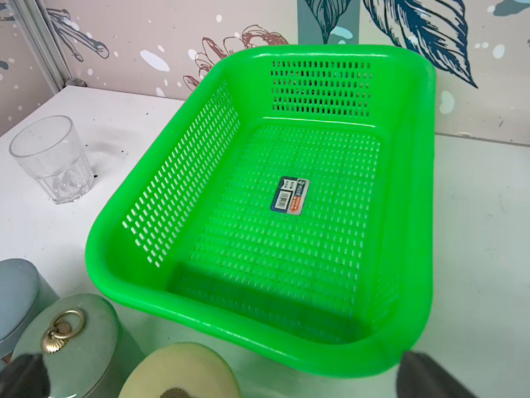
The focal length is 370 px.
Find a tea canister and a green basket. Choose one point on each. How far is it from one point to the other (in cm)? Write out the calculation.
Tea canister: pixel (90, 350), depth ≈ 25.2 cm
Green basket: pixel (310, 286), depth ≈ 34.8 cm
Offset in the image plane ≈ 17.4 cm
Depth offset = 34.8 - 25.2 = 9.6 cm
Distance = sqrt(offset in the image plane^2 + depth offset^2) = sqrt(17.4^2 + 9.6^2) = 19.9 cm
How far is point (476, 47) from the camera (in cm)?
44.0
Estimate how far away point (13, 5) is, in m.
0.723
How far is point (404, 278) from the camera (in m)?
0.243
